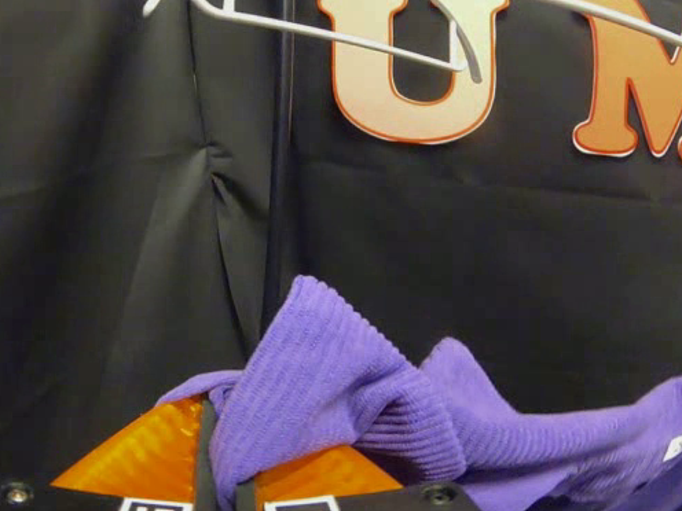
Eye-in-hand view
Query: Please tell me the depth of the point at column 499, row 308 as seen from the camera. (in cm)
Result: Roughly 75.2 cm.
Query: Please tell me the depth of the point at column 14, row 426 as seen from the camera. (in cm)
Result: Roughly 44.3 cm.
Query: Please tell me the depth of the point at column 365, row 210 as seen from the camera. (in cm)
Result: Roughly 78.8 cm.
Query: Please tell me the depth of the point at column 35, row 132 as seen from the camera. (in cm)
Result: Roughly 43.8 cm.
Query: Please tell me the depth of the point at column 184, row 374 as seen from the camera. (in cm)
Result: Roughly 83.9 cm.
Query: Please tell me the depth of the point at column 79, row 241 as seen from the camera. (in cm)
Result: Roughly 55.1 cm.
